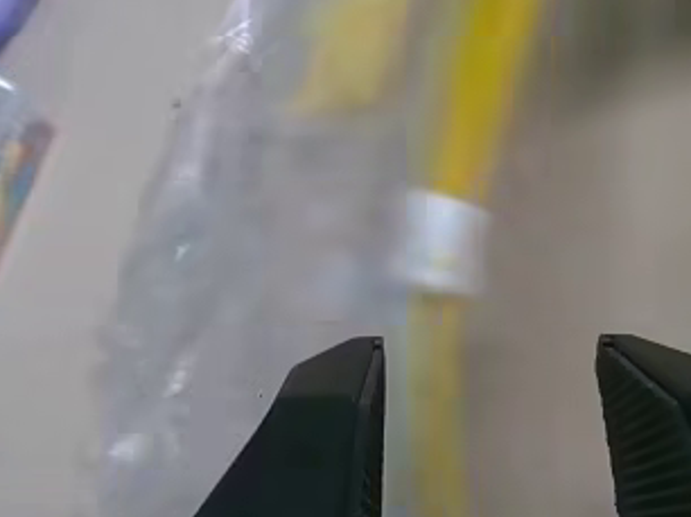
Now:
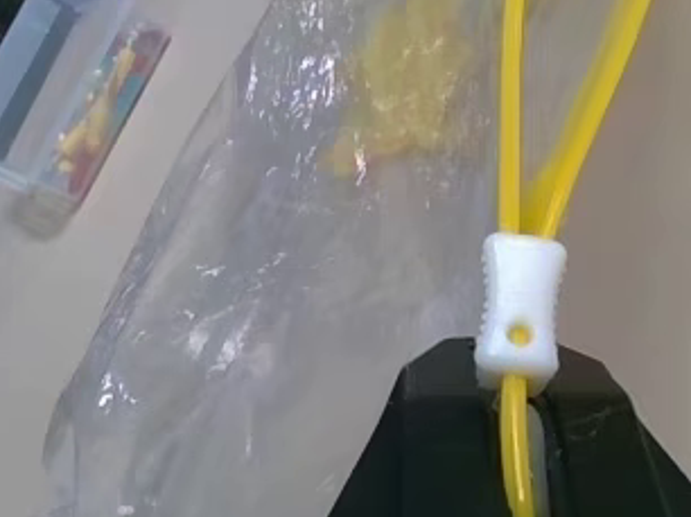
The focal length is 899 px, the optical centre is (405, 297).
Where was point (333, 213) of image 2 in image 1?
[251, 250]
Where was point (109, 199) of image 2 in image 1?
[17, 281]
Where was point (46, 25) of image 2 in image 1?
out of view
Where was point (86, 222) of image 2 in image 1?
out of view
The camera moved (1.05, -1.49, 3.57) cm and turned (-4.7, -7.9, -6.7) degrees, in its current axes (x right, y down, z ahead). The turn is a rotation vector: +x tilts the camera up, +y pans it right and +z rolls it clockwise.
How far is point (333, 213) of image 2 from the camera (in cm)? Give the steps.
Match in image 1: (251, 250)
Lens distortion: small
With the camera's turn undone = (251, 250) rotated by (4.7, 7.9, 6.7) degrees = (386, 166)
Disparity in x = 386 - 333 = 53 px
Pixels from centre = 386 - 405 = -19 px
Depth = (focal length * move right - pixels from centre * move ahead) / disparity = (899 * 1.05 - (-19) * 3.57) / 53 = (943.95 - (-67.83)) / 53 = 1011.78 / 53 = 19.1 cm
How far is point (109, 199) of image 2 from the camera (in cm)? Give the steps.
Match in image 1: (17, 281)
Lens distortion: small
With the camera's turn undone = (17, 281) rotated by (4.7, 7.9, 6.7) degrees = (163, 173)
Disparity in x = 163 - 109 = 54 px
Pixels from centre = 163 - 405 = -242 px
Depth = (focal length * move right - pixels from centre * move ahead) / disparity = (899 * 1.05 - (-242) * 3.57) / 54 = (943.95 - (-863.94)) / 54 = 1807.89 / 54 = 33.5 cm
